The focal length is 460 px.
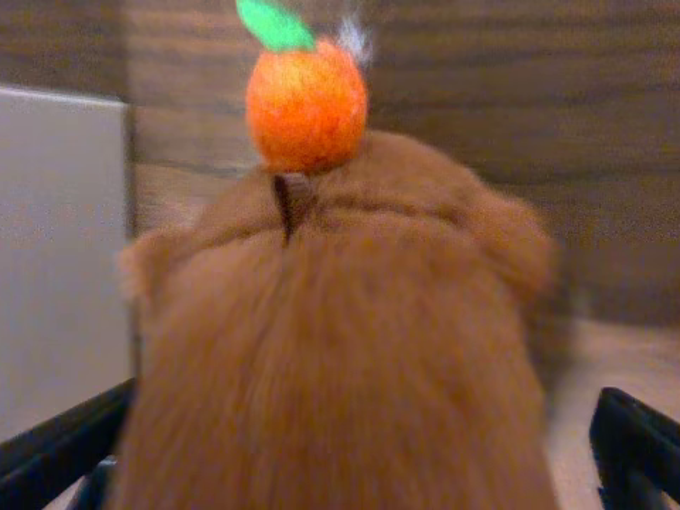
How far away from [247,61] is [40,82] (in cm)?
6.0

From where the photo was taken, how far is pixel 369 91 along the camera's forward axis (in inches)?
4.44

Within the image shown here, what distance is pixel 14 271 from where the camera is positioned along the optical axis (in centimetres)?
11.3

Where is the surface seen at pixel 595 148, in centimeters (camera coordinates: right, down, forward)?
(6.1, -2.5, 10.5)

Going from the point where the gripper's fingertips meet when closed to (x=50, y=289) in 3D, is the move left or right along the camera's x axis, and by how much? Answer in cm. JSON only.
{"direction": "left", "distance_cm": 8.2}

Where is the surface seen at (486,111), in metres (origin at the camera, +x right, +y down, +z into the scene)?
(0.035, -0.035, 0.108)

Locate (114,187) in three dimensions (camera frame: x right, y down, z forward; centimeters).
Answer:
(-6.3, -1.9, 13.2)

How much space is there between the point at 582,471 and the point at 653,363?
3.7 centimetres

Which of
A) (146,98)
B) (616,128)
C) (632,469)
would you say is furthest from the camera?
(146,98)

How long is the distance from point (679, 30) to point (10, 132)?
151 mm

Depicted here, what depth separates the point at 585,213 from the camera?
0.11 metres

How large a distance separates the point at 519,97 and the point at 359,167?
0.140 feet

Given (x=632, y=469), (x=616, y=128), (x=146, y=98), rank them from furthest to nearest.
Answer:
(x=146, y=98)
(x=616, y=128)
(x=632, y=469)

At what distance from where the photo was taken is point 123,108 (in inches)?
4.98

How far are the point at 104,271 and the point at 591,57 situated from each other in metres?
0.14

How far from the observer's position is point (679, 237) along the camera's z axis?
0.347 ft

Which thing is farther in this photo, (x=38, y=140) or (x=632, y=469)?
(x=38, y=140)

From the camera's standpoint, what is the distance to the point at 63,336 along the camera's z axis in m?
0.13

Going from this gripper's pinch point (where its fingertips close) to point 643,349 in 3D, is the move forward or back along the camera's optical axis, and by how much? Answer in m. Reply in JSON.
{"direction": "forward", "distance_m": 0.019}

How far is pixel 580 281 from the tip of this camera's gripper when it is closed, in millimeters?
64

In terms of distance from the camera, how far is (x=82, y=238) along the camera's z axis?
13.1 cm

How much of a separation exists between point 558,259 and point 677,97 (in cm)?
4.5

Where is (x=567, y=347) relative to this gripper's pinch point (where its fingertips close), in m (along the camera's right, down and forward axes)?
(0.054, -0.010, 0.022)

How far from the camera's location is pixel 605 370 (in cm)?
11.7

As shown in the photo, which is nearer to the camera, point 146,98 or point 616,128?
point 616,128

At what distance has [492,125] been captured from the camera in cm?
10.9

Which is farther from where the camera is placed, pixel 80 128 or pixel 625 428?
pixel 80 128
